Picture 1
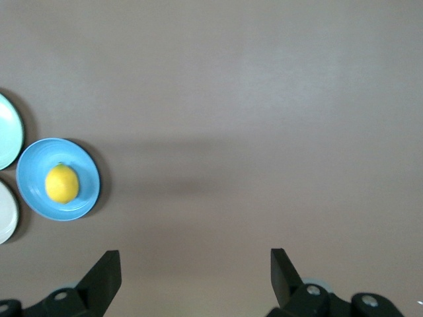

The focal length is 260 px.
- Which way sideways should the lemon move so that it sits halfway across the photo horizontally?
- Right
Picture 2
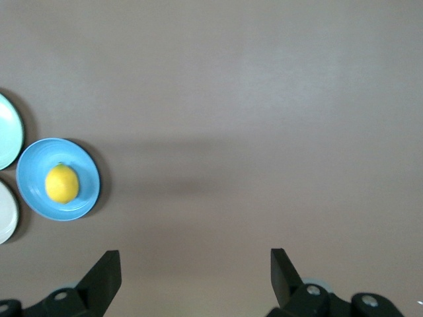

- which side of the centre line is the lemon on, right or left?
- Left
